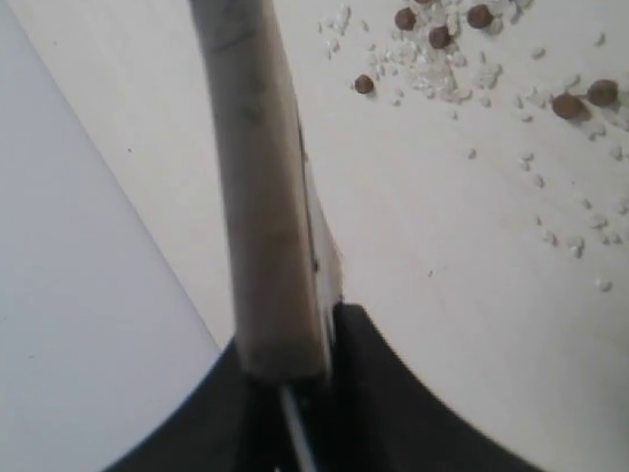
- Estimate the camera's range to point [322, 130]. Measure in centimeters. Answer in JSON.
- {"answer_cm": 26.3}
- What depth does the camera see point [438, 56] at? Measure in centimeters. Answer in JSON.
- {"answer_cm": 19.8}
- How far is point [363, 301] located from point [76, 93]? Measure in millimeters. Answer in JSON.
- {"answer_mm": 326}
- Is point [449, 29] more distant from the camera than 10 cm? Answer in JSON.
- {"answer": true}
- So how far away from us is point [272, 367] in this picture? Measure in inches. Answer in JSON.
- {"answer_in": 3.2}
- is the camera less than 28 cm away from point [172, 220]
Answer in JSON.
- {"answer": false}
